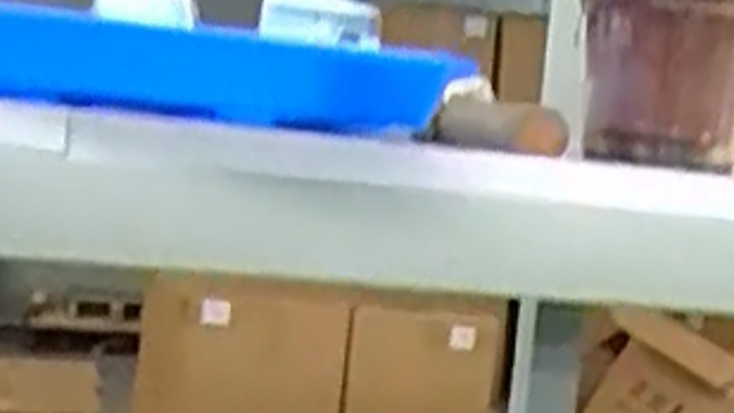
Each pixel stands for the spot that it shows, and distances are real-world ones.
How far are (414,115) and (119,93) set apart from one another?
0.124 metres

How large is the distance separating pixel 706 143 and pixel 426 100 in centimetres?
22.1

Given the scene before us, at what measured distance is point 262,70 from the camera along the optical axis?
545 mm

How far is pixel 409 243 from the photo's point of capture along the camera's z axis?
604 mm

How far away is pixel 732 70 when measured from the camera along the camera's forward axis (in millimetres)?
705

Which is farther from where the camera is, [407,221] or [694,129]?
[694,129]

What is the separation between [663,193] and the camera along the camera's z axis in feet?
1.949

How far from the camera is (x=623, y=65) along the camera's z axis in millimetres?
726

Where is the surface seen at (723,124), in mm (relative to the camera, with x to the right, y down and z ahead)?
(192, -44, 716)

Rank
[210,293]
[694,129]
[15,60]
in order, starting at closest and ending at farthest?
[15,60], [694,129], [210,293]

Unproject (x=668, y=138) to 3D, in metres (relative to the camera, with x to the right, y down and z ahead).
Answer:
(0.161, -0.036, 0.707)

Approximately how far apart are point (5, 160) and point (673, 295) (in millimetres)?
301

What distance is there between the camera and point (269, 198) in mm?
561

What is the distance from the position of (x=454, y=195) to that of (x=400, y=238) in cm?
3.4

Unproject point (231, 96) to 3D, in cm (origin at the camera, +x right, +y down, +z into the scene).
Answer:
(-5.8, -4.8, 57.8)

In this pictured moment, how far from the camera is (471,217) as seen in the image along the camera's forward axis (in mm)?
598

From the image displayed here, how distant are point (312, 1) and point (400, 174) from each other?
5.18 inches

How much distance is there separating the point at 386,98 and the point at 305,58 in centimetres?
4.5

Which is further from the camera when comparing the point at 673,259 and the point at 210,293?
the point at 210,293

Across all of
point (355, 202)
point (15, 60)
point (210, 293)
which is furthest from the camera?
point (210, 293)

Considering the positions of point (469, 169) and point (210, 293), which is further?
point (210, 293)

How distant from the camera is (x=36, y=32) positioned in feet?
1.658

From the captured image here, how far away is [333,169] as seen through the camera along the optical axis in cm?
56.0
